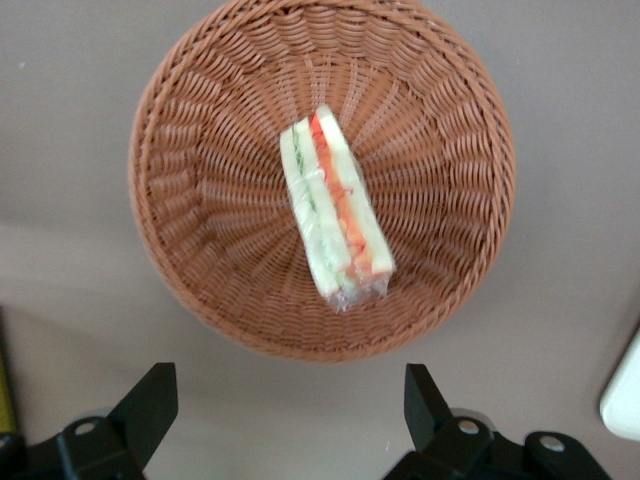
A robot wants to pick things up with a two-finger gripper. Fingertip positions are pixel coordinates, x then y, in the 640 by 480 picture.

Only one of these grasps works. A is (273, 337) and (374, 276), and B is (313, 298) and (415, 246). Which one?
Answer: B

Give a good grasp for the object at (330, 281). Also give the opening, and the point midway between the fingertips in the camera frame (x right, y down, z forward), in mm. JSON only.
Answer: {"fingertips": [[287, 270], [410, 220]], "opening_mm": 90, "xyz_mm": [16, 1, 261]}

